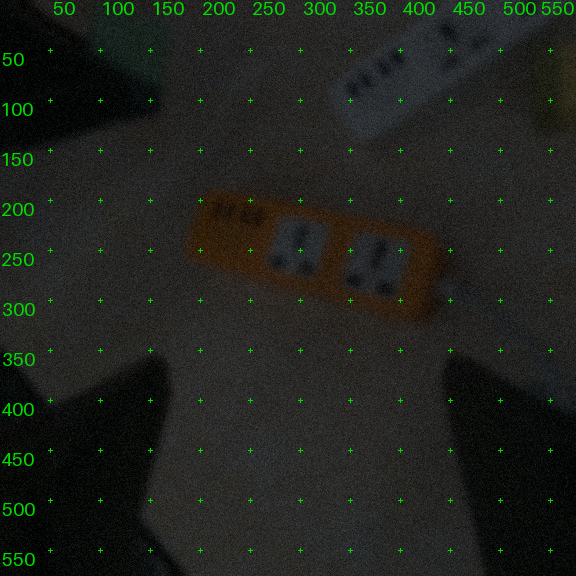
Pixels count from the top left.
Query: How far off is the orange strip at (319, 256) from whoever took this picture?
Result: Looks like 29.9 cm.
